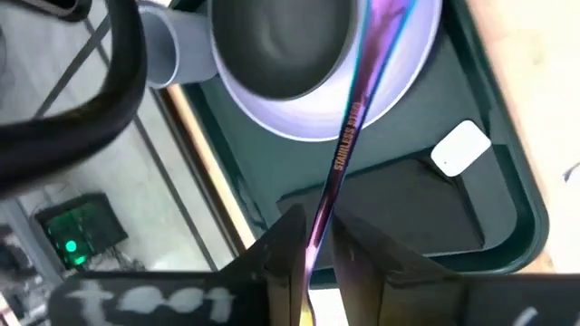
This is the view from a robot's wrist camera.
Q1. how far do the fingers have to go forward to get to the small white tag
A. 7.0 in B. 4.4 in
A1. A. 7.0 in

Q2. Please report the left/right offset of the small white tag from the gripper.
A. right by 6.3 in B. left by 6.3 in
A2. A. right by 6.3 in

